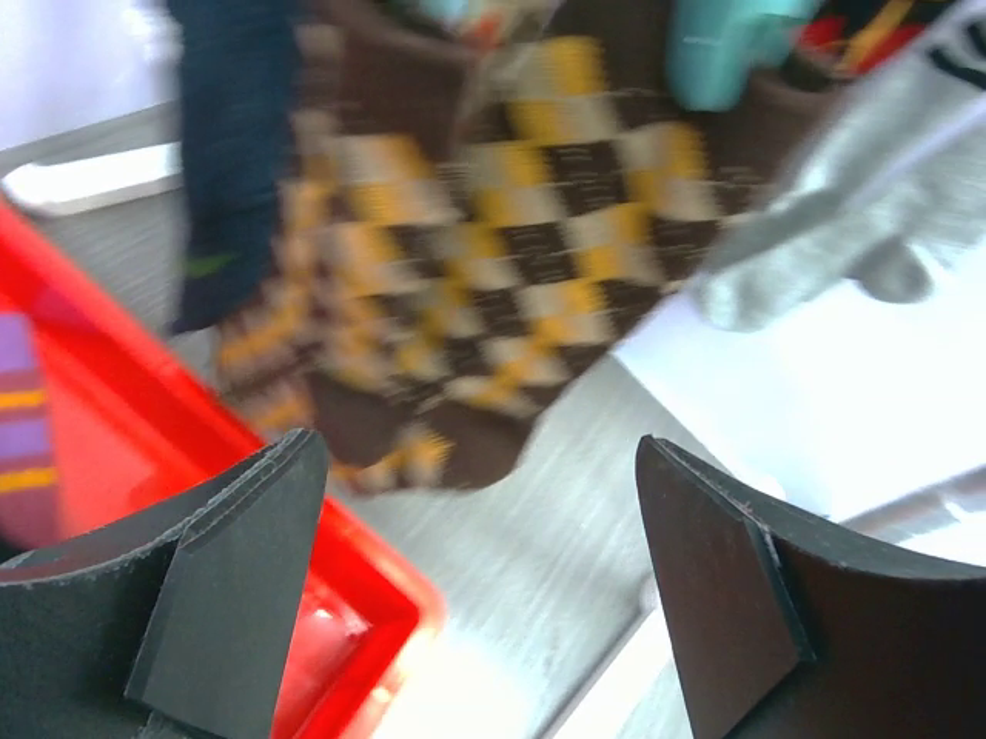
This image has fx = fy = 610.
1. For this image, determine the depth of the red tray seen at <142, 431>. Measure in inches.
around 15.5in
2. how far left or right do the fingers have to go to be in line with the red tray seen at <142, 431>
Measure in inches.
left 8.9in
